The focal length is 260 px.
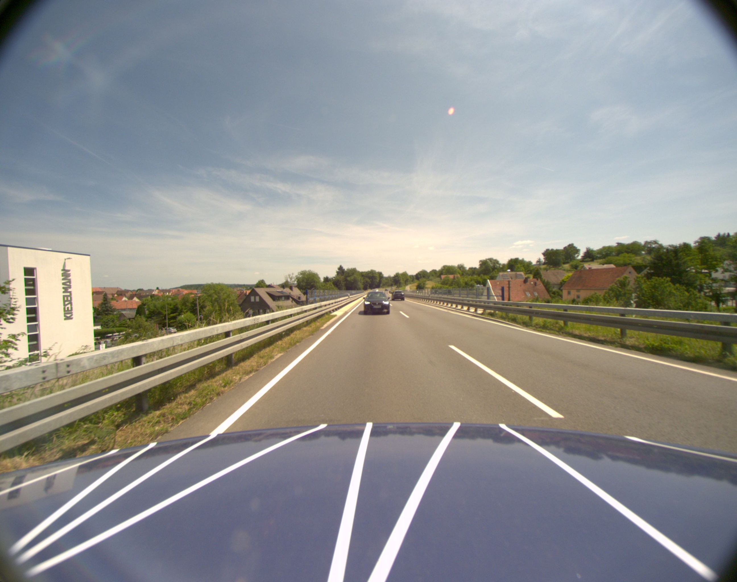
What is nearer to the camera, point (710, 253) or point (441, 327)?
point (441, 327)

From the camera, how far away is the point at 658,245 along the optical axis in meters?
64.6

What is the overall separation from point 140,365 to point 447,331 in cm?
960

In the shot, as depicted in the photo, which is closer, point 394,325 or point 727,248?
point 394,325

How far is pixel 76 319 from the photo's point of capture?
36.5 m

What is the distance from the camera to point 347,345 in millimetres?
7923

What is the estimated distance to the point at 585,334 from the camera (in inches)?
335

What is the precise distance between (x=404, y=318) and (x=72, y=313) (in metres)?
48.2

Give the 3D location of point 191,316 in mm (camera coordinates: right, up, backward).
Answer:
(-50103, -6427, -72741)

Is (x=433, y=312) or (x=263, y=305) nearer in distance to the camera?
(x=433, y=312)

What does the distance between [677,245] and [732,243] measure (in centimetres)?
843

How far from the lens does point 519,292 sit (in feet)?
221

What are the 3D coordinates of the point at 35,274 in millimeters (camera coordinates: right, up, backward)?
(-44746, 2563, -34641)

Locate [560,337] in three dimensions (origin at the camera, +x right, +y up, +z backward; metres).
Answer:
(6.31, -1.45, -8.56)

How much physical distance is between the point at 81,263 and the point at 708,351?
5870 cm

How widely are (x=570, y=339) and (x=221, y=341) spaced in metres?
9.80

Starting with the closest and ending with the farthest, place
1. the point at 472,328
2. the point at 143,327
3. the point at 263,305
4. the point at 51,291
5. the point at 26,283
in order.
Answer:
the point at 472,328 < the point at 143,327 < the point at 26,283 < the point at 51,291 < the point at 263,305

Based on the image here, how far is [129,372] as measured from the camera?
3.15 m

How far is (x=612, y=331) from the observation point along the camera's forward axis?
23.1ft

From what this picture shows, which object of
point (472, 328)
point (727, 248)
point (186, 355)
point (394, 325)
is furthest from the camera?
point (727, 248)

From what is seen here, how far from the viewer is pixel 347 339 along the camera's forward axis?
29.5ft

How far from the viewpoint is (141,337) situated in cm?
2944

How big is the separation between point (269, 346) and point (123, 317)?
98.6 meters
